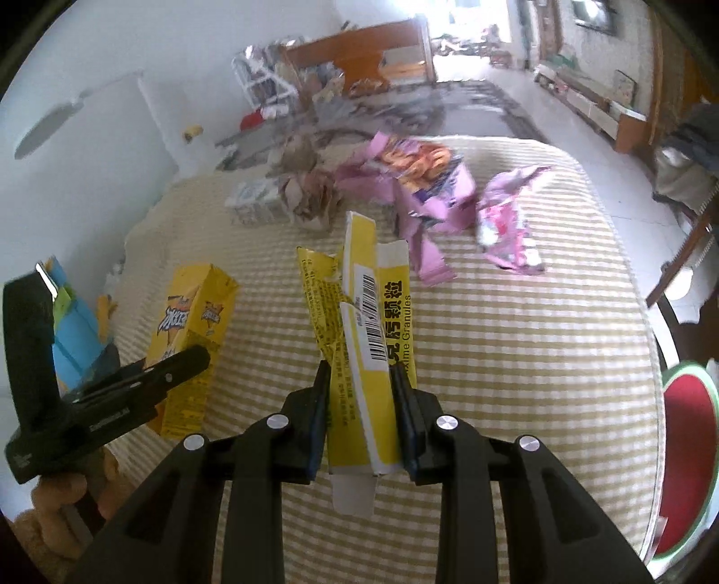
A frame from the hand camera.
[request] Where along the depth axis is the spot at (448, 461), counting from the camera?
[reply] Somewhere near 0.065 metres.
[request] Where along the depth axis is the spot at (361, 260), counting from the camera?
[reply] Somewhere near 0.125 metres.
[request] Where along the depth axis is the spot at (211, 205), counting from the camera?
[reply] Somewhere near 0.414 metres.
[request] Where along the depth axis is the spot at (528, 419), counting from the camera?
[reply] Somewhere near 0.140 metres.
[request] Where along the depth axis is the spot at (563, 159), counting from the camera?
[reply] Somewhere near 0.249 metres.
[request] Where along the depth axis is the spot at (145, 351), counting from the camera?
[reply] Somewhere near 0.274 metres.
